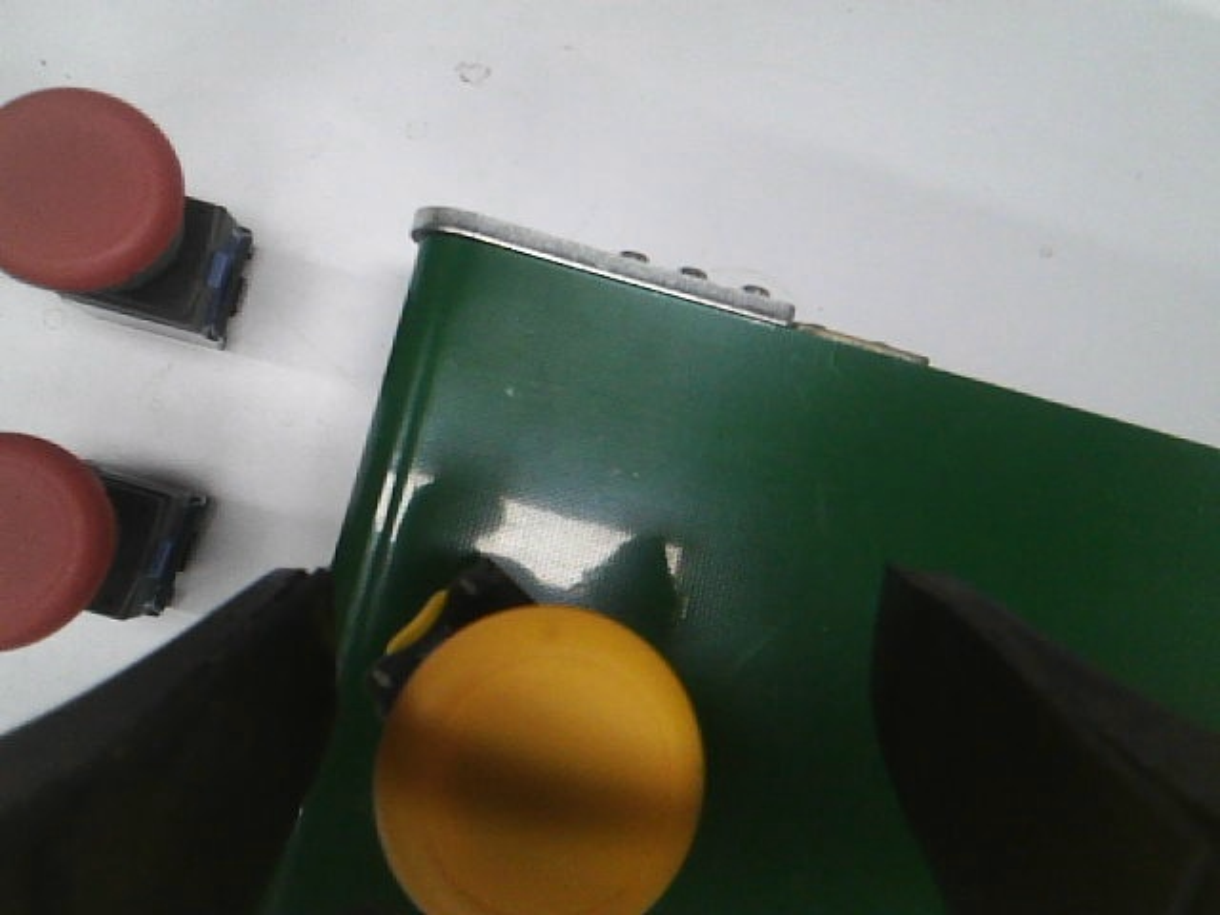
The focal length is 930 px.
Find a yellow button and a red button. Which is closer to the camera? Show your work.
Yellow button: pixel (540, 772), depth ≈ 10.9 cm
Red button: pixel (90, 172), depth ≈ 17.3 cm
Comparison: 10.9 < 17.3
Closer to the camera: yellow button
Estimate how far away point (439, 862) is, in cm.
10.7
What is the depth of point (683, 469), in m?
0.19
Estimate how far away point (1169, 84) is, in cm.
30.7
